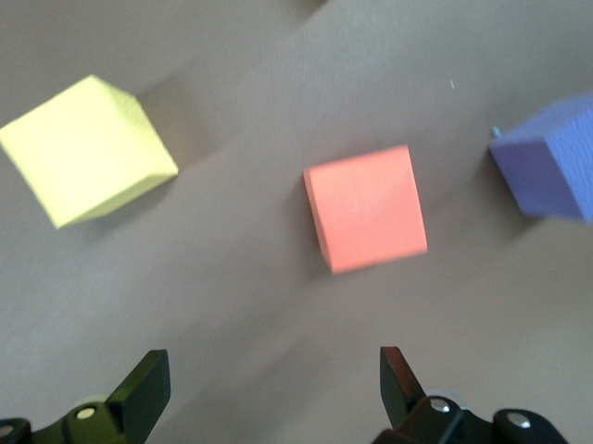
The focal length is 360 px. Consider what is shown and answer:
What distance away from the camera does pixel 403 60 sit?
25.3 cm

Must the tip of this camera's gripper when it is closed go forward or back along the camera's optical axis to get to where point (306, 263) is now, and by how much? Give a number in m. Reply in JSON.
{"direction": "forward", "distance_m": 0.107}

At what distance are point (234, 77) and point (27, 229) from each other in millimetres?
185

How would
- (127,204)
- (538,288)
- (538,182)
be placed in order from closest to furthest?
1. (538,182)
2. (127,204)
3. (538,288)

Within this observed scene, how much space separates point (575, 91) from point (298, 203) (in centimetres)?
22.2

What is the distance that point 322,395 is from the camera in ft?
0.943

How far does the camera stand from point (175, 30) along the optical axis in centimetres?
24.2

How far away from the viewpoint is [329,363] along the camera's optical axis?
0.931ft

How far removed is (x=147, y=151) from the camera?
215mm

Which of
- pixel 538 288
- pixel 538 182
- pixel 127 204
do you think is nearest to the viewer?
pixel 538 182

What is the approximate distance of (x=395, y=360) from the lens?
13.4cm

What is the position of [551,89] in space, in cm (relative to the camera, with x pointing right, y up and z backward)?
(18.7, 9.9, -26.2)

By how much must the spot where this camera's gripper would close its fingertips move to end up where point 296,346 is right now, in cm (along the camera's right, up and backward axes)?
(0.9, -3.7, -11.6)

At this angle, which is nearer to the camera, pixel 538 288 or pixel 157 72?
pixel 157 72

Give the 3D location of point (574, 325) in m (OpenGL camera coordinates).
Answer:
(0.225, -0.083, -0.290)

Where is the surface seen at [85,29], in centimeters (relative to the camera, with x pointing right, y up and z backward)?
(-14.4, 13.1, -24.0)

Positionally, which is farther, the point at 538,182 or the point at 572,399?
the point at 572,399

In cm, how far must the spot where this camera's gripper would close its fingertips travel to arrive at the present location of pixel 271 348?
12.2

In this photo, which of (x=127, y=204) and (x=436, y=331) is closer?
(x=127, y=204)

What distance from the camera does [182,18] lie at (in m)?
0.241

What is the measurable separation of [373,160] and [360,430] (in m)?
0.226

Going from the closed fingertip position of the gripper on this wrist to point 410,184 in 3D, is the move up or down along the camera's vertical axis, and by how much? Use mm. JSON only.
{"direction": "up", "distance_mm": 82}

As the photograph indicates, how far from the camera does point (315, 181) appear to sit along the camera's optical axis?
0.668ft

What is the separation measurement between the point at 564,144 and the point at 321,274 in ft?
0.578

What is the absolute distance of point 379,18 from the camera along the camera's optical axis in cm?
24.8

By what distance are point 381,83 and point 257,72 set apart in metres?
0.088

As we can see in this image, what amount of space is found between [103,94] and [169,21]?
84 mm
